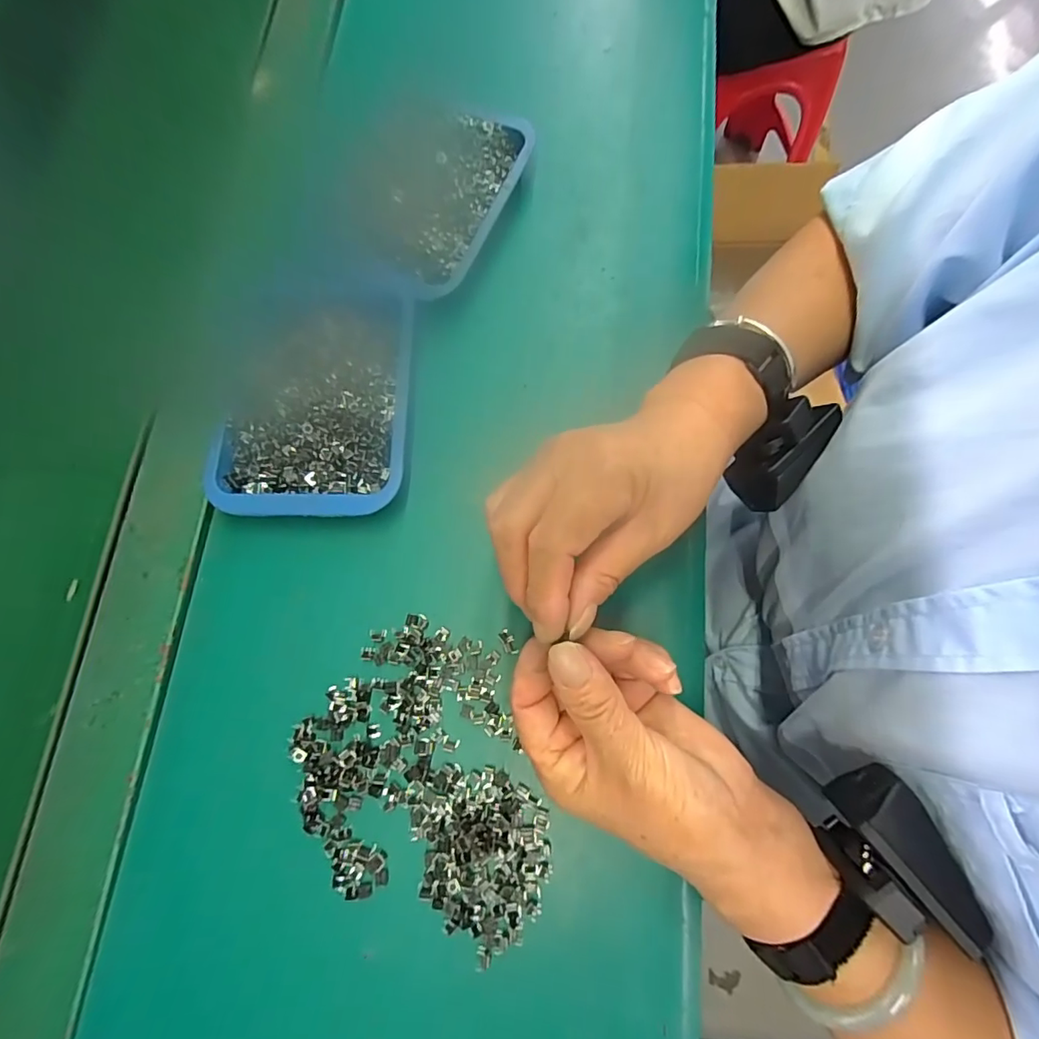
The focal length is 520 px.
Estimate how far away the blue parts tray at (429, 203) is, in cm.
35.3
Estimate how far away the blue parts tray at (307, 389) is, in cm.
32.4
